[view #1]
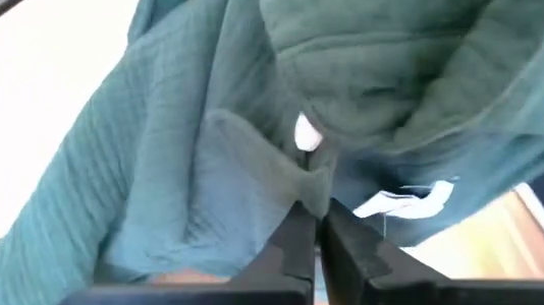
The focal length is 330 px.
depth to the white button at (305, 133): 0.104 meters
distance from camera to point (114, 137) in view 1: 0.143 meters
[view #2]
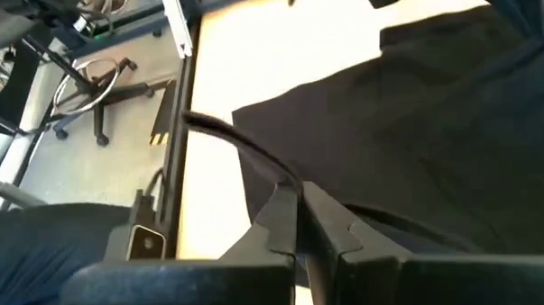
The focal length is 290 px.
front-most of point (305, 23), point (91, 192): Point (305, 23)
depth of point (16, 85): 2.087 meters
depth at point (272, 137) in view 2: 0.324 meters
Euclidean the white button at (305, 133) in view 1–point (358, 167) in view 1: 0.021 meters
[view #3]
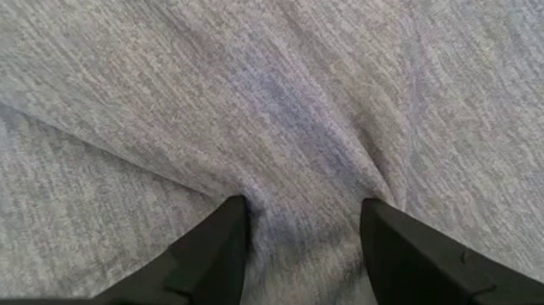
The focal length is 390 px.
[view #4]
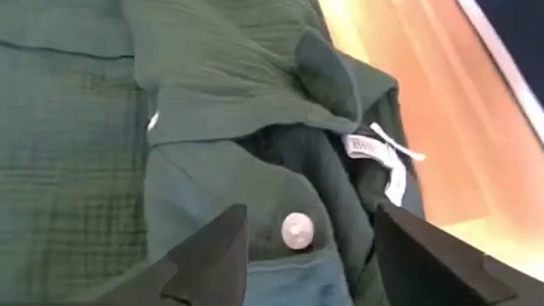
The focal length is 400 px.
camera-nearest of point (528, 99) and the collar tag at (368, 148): The collar tag at (368, 148)
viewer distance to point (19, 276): 0.166 meters
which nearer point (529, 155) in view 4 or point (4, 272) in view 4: Point (4, 272) in view 4
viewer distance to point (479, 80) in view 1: 0.090 meters
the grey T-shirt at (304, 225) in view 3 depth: 0.101 meters
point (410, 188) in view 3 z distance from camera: 0.107 meters
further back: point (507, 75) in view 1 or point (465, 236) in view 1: Point (465, 236) in view 1
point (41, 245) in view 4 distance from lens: 0.174 meters
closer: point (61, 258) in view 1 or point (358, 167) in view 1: Point (358, 167) in view 1
